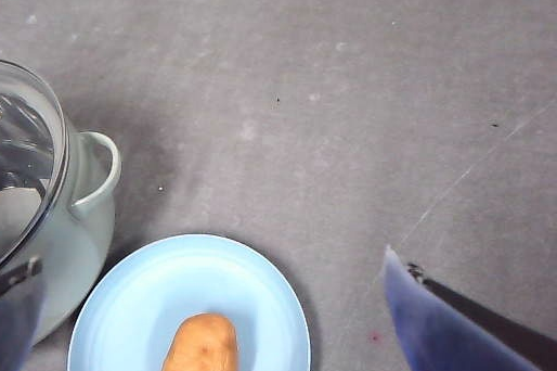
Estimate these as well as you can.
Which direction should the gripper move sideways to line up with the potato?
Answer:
Left.
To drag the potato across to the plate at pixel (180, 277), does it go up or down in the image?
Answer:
Up.
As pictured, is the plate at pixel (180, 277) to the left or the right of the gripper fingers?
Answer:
Left.
